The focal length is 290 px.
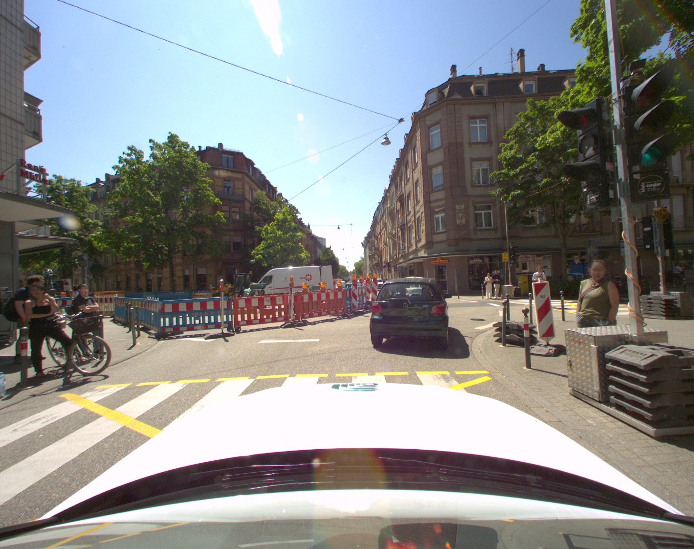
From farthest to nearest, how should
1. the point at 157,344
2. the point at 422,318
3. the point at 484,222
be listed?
the point at 484,222 > the point at 157,344 > the point at 422,318

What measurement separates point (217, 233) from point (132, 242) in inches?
340

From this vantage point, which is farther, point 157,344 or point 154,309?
point 154,309

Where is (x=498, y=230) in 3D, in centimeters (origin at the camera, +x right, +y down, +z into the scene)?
(1220, -351, 2288)

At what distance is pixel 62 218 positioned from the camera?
8492 millimetres

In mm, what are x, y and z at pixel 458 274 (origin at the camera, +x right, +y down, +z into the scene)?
(8952, -28, 22747)

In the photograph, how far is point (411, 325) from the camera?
18.6 ft

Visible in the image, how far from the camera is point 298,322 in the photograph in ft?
31.5

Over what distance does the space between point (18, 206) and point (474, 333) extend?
11.9 metres

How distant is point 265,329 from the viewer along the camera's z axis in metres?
8.96

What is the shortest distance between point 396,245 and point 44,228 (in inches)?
1461

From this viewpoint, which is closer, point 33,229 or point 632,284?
point 33,229

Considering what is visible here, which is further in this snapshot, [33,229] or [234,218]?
[234,218]

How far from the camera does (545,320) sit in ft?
18.0

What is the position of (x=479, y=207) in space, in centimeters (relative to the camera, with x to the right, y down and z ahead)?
(1098, -542, 2343)

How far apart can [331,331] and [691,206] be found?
106 ft

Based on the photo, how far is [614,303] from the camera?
3.20 metres

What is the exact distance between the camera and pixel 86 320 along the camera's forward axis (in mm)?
5223

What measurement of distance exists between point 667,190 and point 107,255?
6724cm

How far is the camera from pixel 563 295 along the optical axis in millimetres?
16935

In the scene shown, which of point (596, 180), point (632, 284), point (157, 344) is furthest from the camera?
point (632, 284)

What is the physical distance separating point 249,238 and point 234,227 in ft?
6.88

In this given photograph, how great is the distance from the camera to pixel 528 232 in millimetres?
22729
